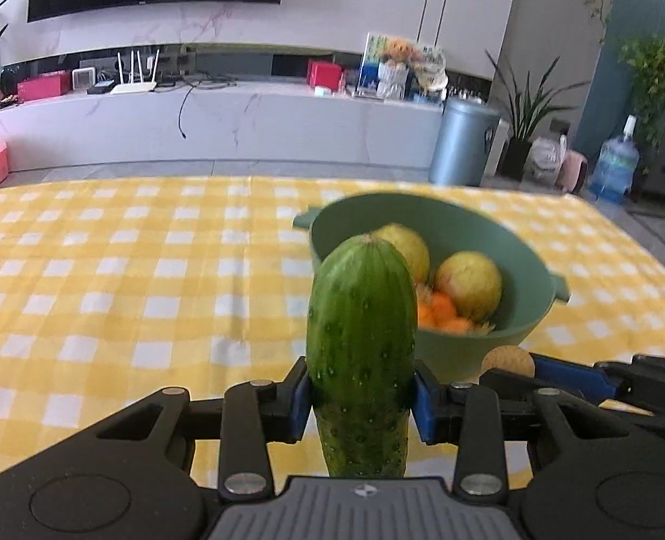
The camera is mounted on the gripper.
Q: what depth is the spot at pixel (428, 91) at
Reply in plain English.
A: Measured from the camera, the spot at pixel (428, 91) is 1.789 metres away.
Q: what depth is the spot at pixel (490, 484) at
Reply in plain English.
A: Measured from the camera, the spot at pixel (490, 484) is 0.058 metres away.
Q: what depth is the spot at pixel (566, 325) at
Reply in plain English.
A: Measured from the camera, the spot at pixel (566, 325) is 0.365 metres away.
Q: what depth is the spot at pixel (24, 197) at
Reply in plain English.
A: Measured from the camera, the spot at pixel (24, 197) is 0.439 metres away.
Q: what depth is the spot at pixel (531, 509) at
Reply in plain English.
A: Measured from the camera, the spot at pixel (531, 509) is 0.049 metres away.
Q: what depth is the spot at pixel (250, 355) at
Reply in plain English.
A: Measured from the camera, the spot at pixel (250, 355) is 0.290 metres away.
